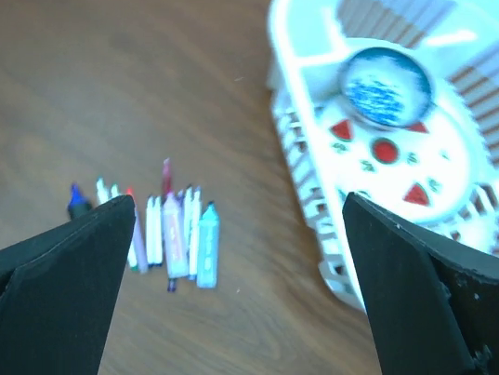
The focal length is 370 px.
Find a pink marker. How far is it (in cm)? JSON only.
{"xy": [177, 263], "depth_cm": 41.8}
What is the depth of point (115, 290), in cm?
12.9
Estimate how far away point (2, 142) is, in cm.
45.1
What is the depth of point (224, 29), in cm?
54.3
